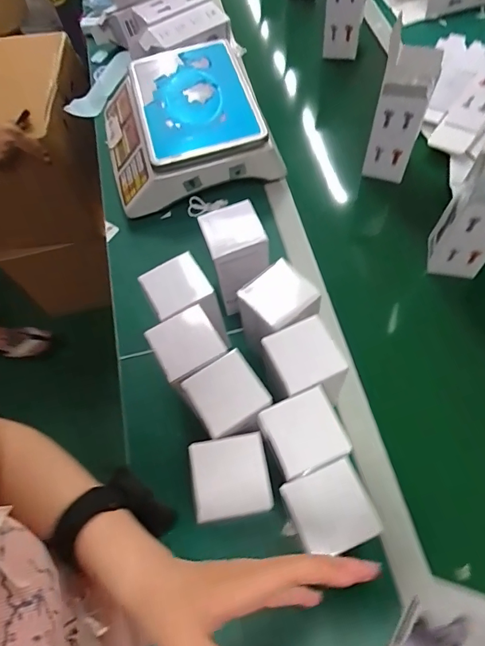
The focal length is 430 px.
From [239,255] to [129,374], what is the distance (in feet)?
0.865

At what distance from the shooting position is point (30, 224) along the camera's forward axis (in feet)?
3.809

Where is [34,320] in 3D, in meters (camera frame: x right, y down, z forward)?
(-0.849, -0.011, 1.756)

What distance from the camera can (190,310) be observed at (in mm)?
508

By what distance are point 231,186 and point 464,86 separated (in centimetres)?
49.1

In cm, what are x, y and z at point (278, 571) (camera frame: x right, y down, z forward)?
(2.2, 15.0, 26.0)

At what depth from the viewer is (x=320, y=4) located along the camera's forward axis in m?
1.042

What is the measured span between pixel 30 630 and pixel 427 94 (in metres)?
0.744

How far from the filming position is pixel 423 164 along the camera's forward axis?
2.680ft

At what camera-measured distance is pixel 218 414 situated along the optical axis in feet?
1.494

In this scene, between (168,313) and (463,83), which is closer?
(168,313)

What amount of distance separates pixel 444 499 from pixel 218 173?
69.4 cm

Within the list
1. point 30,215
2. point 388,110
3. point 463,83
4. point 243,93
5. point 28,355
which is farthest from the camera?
point 28,355

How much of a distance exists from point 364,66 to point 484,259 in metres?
0.700

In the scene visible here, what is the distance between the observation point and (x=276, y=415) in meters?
0.438

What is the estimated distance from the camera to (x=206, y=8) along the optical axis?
0.884 m

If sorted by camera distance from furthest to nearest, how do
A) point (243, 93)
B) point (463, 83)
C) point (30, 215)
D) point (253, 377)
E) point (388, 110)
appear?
point (30, 215)
point (463, 83)
point (243, 93)
point (388, 110)
point (253, 377)

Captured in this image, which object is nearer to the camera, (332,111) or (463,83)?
(463,83)

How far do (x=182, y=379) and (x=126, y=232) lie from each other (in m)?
0.413

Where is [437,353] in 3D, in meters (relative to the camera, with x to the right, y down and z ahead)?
(0.380, 0.060, 0.839)

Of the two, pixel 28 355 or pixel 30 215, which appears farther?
pixel 28 355

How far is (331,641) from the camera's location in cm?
48.6

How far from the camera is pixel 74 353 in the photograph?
144.9 centimetres
